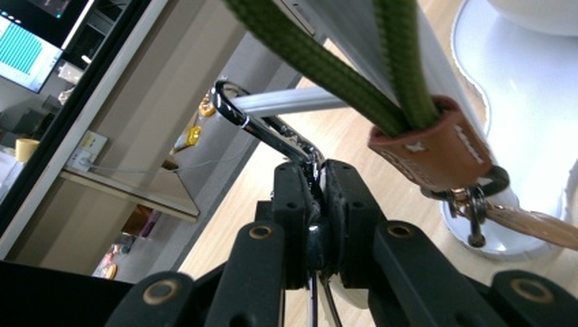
Query: Which is more close to camera, the spot at pixel <78, 141> or the spot at pixel <255, 66>?
[A] the spot at pixel <255, 66> [B] the spot at pixel <78, 141>
Result: B
Query: depth check: the spot at pixel <340, 82> vs the spot at pixel <128, 215>, which is farther
[A] the spot at pixel <340, 82> [B] the spot at pixel <128, 215>
Result: B
Query: Is the spot at pixel <142, 51> or the spot at pixel <454, 236> the nearer one?
[A] the spot at pixel <142, 51> [B] the spot at pixel <454, 236>
Result: B
Query: Q: distance between the spot at pixel <454, 236> and the spot at pixel <128, 215>?
[A] 33.8 cm [B] 71.6 cm [C] 151.7 cm [D] 321.4 cm
Result: C
Query: Estimate the distance that separates the spot at pixel <255, 66> and the spot at pixel <142, 51>.
[A] 46.4 cm [B] 91.5 cm
Result: B
Query: What's the z-distance of the spot at pixel <400, 97> from the camera?
[A] 6.7 cm [B] 4.4 cm [C] 2.9 cm
Result: A
Query: Using depth, how far is the spot at pixel <400, 97> from the spot at pixel <78, 141>?
[A] 142.3 cm [B] 283.8 cm [C] 566.0 cm
Result: A
